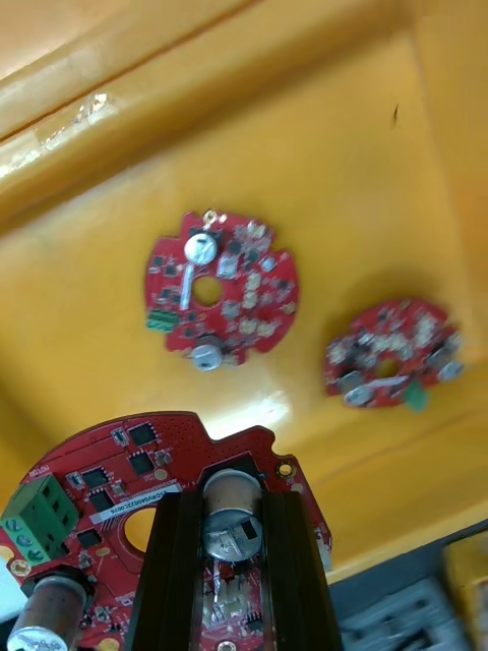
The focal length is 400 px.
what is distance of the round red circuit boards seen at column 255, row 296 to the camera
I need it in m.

0.230 m

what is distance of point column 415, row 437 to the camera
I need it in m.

0.303 m

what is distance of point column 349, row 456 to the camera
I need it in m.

0.304 m

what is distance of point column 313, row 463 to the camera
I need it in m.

0.304 m

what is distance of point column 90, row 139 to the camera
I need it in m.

0.149 m

